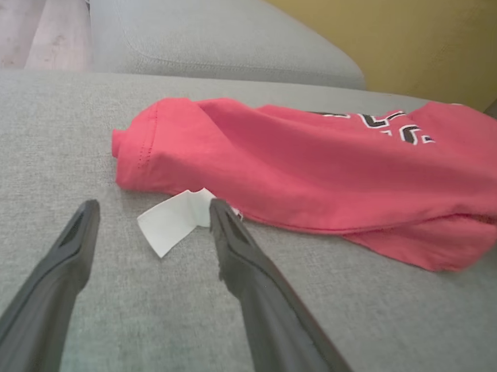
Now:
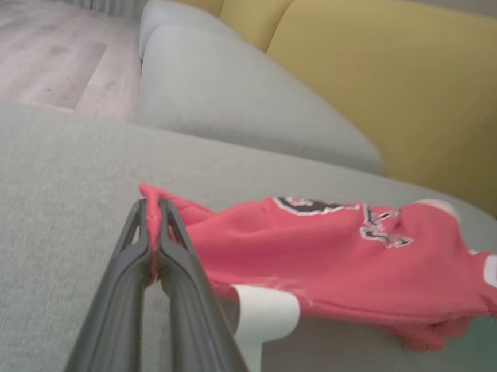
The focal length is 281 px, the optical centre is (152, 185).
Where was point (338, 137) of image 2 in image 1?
[316, 56]
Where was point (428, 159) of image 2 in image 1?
[411, 67]
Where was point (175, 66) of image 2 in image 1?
[124, 1]
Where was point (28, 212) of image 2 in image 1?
out of view
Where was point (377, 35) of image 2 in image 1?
out of view
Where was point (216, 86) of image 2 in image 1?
[175, 16]
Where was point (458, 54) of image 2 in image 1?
out of view
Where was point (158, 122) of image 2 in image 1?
[115, 69]
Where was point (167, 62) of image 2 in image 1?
out of view
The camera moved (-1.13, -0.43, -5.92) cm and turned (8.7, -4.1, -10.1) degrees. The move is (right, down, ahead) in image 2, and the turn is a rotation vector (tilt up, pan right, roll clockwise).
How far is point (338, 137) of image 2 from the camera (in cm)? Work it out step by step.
Same point in image 1: (316, 56)
Lens distortion: small
With the camera's turn undone = (316, 56) rotated by (-8.7, 4.1, 10.1) degrees = (352, 131)
Disparity in x = 352 - 338 = 14 px
Pixels from centre = 352 - 152 = 200 px
Depth = (focal length · move right - pixels from centre · move ahead) / disparity = (281 · (-1.13) - 200 · (-5.92)) / 14 = (-317.53 - (-1184)) / 14 = 866.47 / 14 = 61.9 cm
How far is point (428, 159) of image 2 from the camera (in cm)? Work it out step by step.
Same point in image 1: (411, 67)
Lens distortion: too large to triangulate
Estimated depth ≈ 59.7 cm
